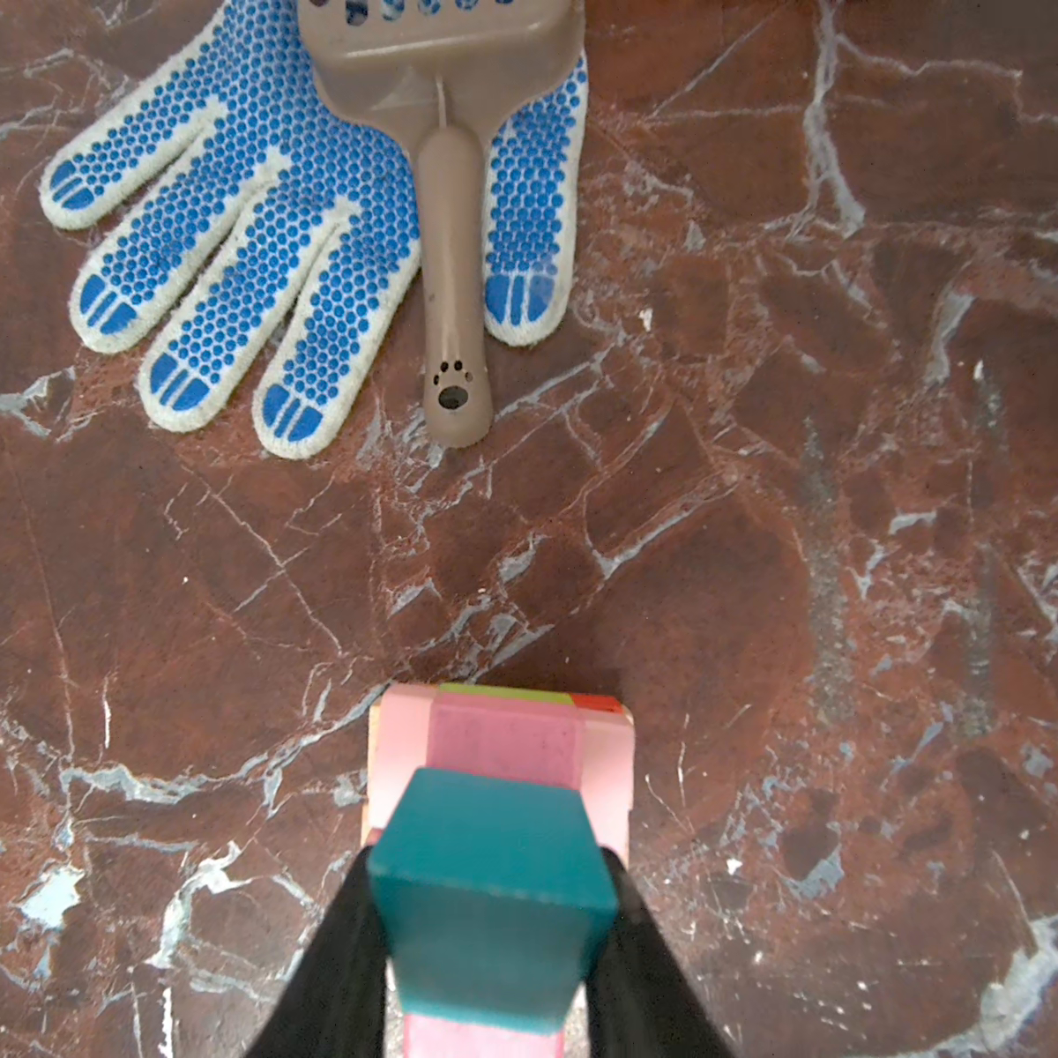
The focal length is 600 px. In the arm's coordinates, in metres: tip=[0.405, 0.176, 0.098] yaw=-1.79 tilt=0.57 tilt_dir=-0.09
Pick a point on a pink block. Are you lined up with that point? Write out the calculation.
Pink block: pixel (502, 746)
Spot straight below the gripper: (473, 874)
Error right in the image ≈ 0.003 m
Error up in the image ≈ 0.013 m
Image right, in the arm's axes = (cos(yaw), sin(yaw)) = (cos(-1.79), sin(-1.79)) = (-0.217, -0.976)
Image up, in the arm's axes = (-sin(yaw), cos(yaw)) = (0.976, -0.217)
Move = error right · image right + error up · image up = 0.003 · (-0.217, -0.976) + 0.013 · (0.976, -0.217) = (0.012, -0.006) m
Goal = tip + move = (0.405, 0.176) + (0.012, -0.006) = (0.417, 0.170) m
Length of the move = √(0.012² + (-0.006)²) = 0.013 m
Lined up (within 0.02 m)? 0.013 < 0.02, so yes
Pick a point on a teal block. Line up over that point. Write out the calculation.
Teal block: pixel (488, 897)
Spot straight below the gripper: (473, 874)
Error right in the image ≈ 0.004 m
Error up in the image ≈ 0.006 m, ignoring height (the point only appears below the landing spot because of the viewpoint)
Image right, in the arm's axes = (cos(yaw), sin(yaw)) = (cos(-1.79), sin(-1.79)) = (-0.217, -0.976)
Image up, in the arm's axes = (-sin(yaw), cos(yaw)) = (0.976, -0.217)
Move = error right · image right + error up · image up = 0.004 · (-0.217, -0.976) + 0.006 · (0.976, -0.217) = (0.005, -0.005) m
Goal = tip + move = (0.405, 0.176) + (0.005, -0.005) = (0.410, 0.171) m
Length of the move = √(0.005² + (-0.005)²) = 0.007 m
Already lined up (within 0.02 m)? 0.007 < 0.02, so yes
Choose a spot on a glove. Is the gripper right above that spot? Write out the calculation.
Glove: pixel (249, 230)
Spot straight below the gripper: (473, 874)
Error right in the image ≈ -0.079 m
Error up in the image ≈ 0.151 m
Image right, in the arm's axes = (cos(yaw), sin(yaw)) = (cos(-1.79), sin(-1.79)) = (-0.217, -0.976)
Image up, in the arm's axes = (-sin(yaw), cos(yaw)) = (0.976, -0.217)
Move = error right · image right + error up · image up = -0.079 · (-0.217, -0.976) + 0.151 · (0.976, -0.217) = (0.165, 0.044) m
Goal = tip + move = (0.405, 0.176) + (0.165, 0.044) = (0.570, 0.220) m
Length of the move = √(0.165² + 0.044²) = 0.171 m
Lined up (within 0.02 m)? 0.171 ≥ 0.02, so no
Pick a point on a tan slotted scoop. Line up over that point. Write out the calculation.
Tan slotted scoop: pixel (452, 274)
Spot straight below the gripper: (473, 874)
Error right in the image ≈ -0.012 m
Error up in the image ≈ 0.133 m
Image right, in the arm's axes = (cos(yaw), sin(yaw)) = (cos(-1.79), sin(-1.79)) = (-0.217, -0.976)
Image up, in the arm's axes = (-sin(yaw), cos(yaw)) = (0.976, -0.217)
Move = error right · image right + error up · image up = -0.012 · (-0.217, -0.976) + 0.133 · (0.976, -0.217) = (0.132, -0.017) m
Goal = tip + move = (0.405, 0.176) + (0.132, -0.017) = (0.537, 0.159) m
Length of the move = √(0.132² + (-0.017)²) = 0.133 m
Already lined up (within 0.02 m)? 0.133 ≥ 0.02, so no
